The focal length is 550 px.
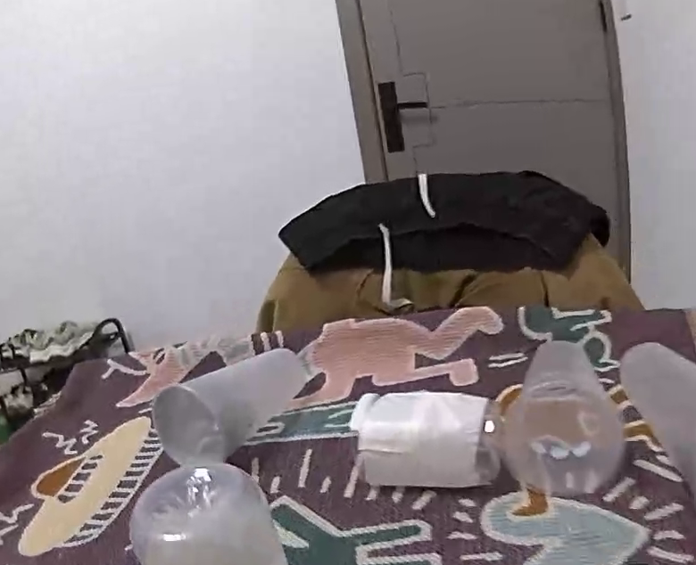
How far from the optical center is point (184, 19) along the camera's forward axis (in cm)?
170.6

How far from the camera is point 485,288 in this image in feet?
2.552

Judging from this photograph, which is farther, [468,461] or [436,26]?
[436,26]

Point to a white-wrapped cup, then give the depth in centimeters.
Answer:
(425,442), 35.9 centimeters

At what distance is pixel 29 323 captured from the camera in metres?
2.100

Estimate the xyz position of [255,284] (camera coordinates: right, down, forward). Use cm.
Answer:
(-33.1, 0.2, 196.9)

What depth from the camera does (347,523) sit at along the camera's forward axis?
1.177ft

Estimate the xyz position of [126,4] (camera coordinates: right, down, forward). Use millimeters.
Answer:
(-784, -1048, 1697)

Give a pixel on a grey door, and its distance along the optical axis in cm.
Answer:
[483,14], 161.9 cm

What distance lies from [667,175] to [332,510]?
4.838ft

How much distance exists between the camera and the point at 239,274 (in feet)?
6.438

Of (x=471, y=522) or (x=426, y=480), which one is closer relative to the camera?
(x=471, y=522)

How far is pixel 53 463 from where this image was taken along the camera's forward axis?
0.512 m

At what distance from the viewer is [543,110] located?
5.553 ft

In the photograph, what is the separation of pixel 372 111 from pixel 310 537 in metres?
1.588

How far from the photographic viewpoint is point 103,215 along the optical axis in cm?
193.3

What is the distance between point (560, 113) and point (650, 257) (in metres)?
0.554

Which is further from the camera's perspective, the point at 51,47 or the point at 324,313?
the point at 51,47

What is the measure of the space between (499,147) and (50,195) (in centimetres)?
165.0

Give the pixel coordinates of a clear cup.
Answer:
(563, 433)
